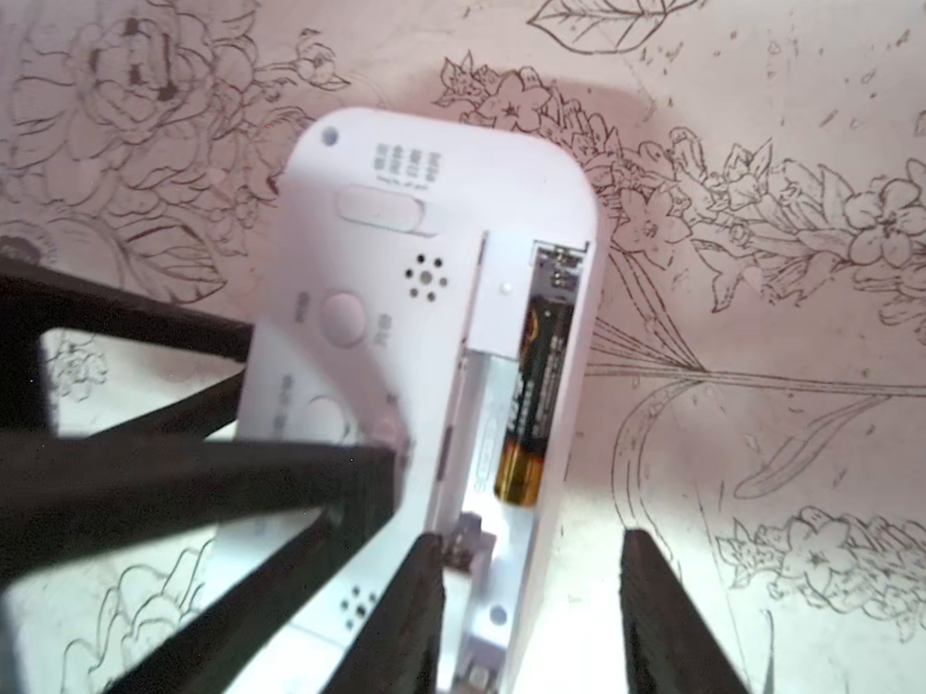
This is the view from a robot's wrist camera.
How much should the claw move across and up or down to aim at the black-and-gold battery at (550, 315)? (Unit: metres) 0.004 m right, then 0.031 m up.
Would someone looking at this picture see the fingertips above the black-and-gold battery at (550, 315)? No.
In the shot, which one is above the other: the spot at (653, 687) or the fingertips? The fingertips.
